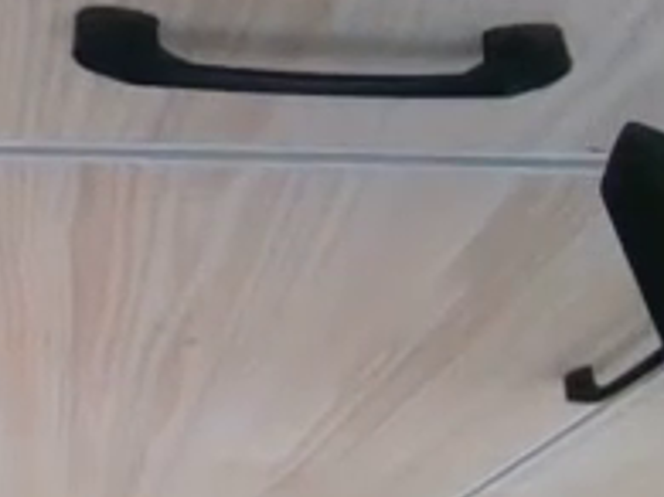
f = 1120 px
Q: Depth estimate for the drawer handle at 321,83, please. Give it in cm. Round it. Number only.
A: 29
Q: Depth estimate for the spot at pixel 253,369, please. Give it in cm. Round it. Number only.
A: 54
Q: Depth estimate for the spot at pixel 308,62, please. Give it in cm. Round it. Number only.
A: 31
